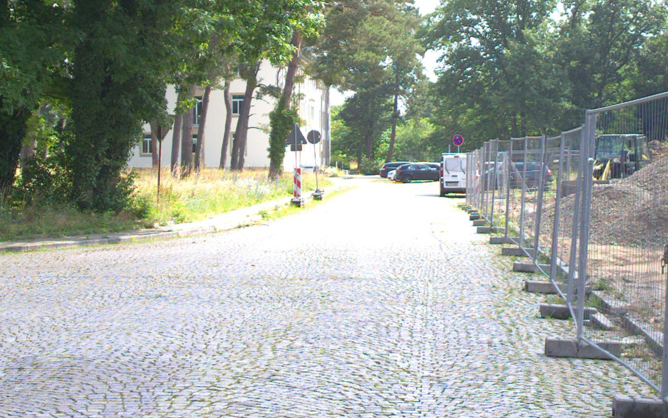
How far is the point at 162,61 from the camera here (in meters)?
35.7

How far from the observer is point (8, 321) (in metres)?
15.1

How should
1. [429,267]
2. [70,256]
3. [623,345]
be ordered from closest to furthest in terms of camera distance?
[623,345] < [429,267] < [70,256]

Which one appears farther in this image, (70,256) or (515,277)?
(70,256)

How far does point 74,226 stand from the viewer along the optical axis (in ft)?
111

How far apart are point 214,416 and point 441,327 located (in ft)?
18.9

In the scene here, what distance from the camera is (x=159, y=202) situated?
38.5 metres

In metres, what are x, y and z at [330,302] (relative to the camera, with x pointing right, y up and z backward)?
(-0.03, -0.99, -17.19)

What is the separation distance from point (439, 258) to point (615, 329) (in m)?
10.1

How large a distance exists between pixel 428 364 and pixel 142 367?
2173 millimetres

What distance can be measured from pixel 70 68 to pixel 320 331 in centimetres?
2688

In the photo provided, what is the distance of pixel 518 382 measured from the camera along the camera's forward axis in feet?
37.0

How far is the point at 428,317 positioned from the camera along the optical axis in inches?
629

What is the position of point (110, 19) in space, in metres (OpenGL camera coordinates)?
(-4.95, 4.16, -35.53)

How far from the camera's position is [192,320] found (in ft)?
49.2

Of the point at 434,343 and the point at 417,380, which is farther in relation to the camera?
the point at 434,343

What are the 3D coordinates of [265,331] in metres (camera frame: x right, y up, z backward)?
(-0.60, -1.06, -14.09)

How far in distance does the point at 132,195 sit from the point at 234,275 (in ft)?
56.0

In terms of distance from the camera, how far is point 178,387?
416 inches

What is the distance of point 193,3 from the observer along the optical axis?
112 feet

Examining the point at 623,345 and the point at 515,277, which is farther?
the point at 515,277

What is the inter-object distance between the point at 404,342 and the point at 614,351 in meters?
1.77

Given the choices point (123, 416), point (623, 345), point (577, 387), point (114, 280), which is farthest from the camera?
point (114, 280)
